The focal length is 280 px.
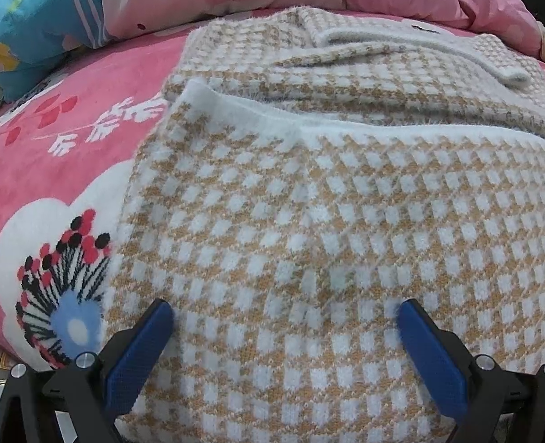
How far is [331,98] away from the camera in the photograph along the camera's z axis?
0.15 meters

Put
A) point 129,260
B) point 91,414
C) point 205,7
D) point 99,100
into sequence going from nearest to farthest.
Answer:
point 91,414 < point 129,260 < point 99,100 < point 205,7

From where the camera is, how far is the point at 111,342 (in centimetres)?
7.3

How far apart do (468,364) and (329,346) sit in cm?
5.2

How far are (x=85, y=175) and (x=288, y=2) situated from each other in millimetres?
443

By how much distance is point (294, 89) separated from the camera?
5.88 inches

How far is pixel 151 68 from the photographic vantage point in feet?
0.88

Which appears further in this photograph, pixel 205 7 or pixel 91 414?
pixel 205 7

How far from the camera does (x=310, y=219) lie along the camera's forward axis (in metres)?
0.11

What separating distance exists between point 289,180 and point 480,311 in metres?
0.10

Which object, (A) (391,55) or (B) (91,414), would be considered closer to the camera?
(B) (91,414)

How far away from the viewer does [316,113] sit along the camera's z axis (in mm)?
149

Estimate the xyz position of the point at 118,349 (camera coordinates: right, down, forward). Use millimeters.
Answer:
(-49, 40, 70)

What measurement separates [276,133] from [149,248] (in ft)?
0.27

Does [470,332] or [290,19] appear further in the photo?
[290,19]

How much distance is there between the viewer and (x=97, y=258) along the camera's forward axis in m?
0.13

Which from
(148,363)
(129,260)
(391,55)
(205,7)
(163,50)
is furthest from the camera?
(205,7)

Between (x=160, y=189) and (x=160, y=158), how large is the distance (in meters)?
0.02

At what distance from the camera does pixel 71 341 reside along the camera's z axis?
11.1 centimetres

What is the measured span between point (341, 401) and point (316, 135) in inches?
4.66

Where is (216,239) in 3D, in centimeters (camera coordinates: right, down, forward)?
(-2.4, 0.8, 11.5)

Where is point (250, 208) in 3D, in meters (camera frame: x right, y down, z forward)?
(-0.010, -0.006, 0.120)

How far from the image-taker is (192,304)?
0.10m
